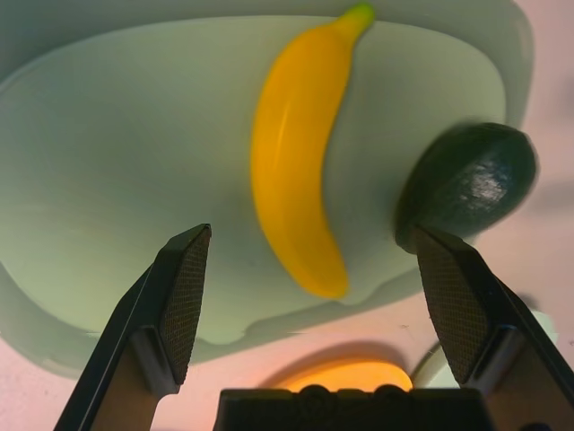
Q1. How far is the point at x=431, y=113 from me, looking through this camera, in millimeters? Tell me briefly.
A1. The range from the camera to the point at x=431, y=113 is 187 mm.

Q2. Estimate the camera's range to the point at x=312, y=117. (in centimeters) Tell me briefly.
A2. The distance between the lens and the point at x=312, y=117 is 16.2 cm.

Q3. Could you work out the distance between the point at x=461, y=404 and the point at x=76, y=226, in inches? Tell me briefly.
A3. A string stretched from the point at x=461, y=404 to the point at x=76, y=226 would measure 6.3 in.

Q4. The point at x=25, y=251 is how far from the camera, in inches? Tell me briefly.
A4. From the lens, the point at x=25, y=251 is about 6.2 in away.

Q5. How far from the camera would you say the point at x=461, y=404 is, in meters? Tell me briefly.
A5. The point at x=461, y=404 lies at roughly 0.060 m from the camera.

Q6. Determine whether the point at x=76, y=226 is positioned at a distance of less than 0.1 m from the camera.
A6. No

